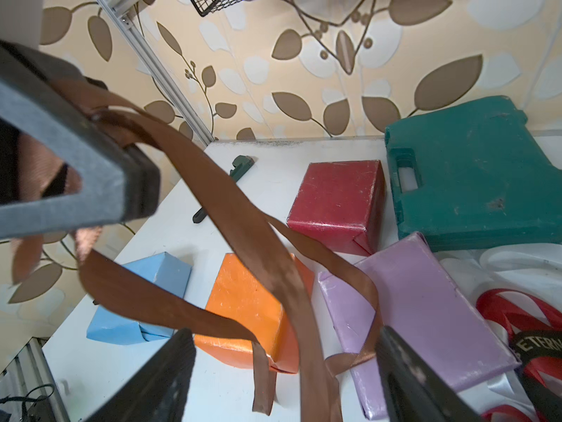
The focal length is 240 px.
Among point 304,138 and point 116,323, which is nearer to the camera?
point 116,323

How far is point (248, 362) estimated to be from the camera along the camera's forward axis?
1.078 ft

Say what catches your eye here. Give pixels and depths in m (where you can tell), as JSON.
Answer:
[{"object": "green tool case", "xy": [479, 174], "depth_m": 0.323}, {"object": "brown ribbon", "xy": [256, 241]}, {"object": "lilac box", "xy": [419, 300], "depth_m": 0.248}]

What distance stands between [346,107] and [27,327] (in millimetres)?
965

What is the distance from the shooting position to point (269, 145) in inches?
27.84

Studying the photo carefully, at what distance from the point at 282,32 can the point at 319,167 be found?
282 millimetres

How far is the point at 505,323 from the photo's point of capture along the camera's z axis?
254mm

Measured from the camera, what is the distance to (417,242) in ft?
0.93

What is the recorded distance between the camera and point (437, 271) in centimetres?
25.6

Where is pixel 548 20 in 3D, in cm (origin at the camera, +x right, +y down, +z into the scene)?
(35.7, -23.7, 30.8)

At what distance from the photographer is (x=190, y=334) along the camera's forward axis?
94 mm

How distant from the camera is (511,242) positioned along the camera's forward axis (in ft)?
0.96

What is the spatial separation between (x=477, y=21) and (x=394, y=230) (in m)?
0.31

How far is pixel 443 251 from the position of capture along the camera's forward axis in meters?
0.34

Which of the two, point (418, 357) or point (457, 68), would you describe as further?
point (457, 68)

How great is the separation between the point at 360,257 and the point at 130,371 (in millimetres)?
467

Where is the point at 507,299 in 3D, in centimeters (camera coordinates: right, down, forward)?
(25.9, 9.4, 27.1)

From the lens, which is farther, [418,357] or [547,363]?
[547,363]
